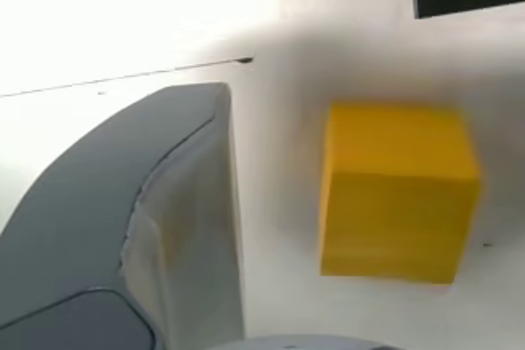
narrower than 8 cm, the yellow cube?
yes
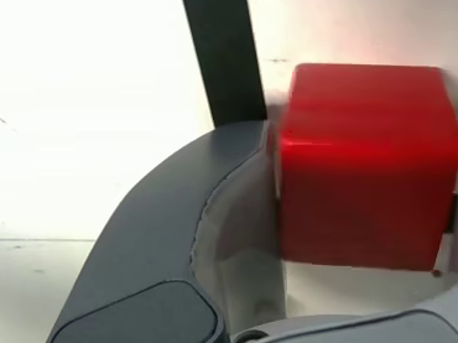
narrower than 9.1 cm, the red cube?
yes
